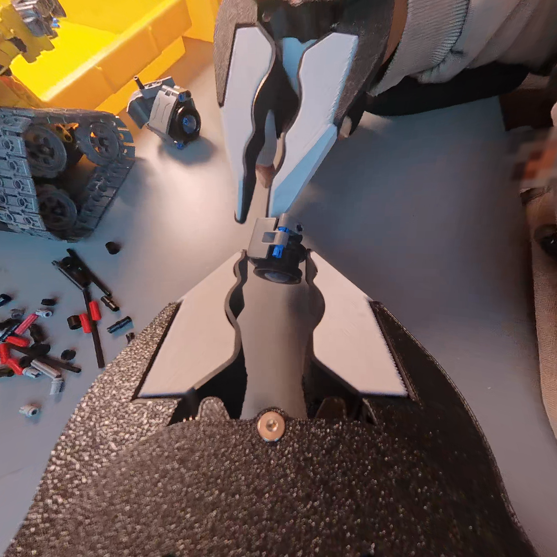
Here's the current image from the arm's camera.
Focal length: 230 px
Between the spot at pixel (502, 14) and the spot at pixel (345, 423), which is nearer the lens? Reply in plain English.
Between the spot at pixel (345, 423) and the spot at pixel (502, 14), the lens is nearest to the spot at pixel (345, 423).
Between the spot at pixel (60, 428) and the spot at pixel (387, 391), which is nearer the lens? Reply in plain English.
Between the spot at pixel (387, 391) and the spot at pixel (60, 428), the lens is nearest to the spot at pixel (387, 391).
Between the spot at pixel (452, 176) and the spot at pixel (482, 348), which is nearer the lens? Reply in plain English.
Between the spot at pixel (482, 348) and the spot at pixel (452, 176), the lens is nearest to the spot at pixel (482, 348).
Guess how far the spot at pixel (79, 424) is from the lens. I need it in inches. Reply in plain English.
The spot at pixel (79, 424) is at a depth of 2.2 inches.
